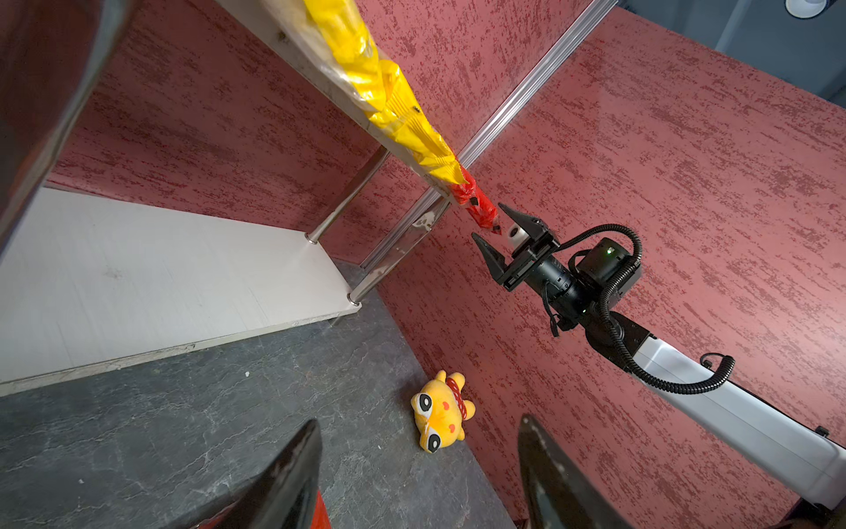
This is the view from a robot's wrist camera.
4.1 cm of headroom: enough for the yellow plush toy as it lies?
no
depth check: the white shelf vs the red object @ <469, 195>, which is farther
the red object
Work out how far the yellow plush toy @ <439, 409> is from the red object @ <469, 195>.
38 cm
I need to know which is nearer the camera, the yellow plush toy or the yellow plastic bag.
the yellow plastic bag
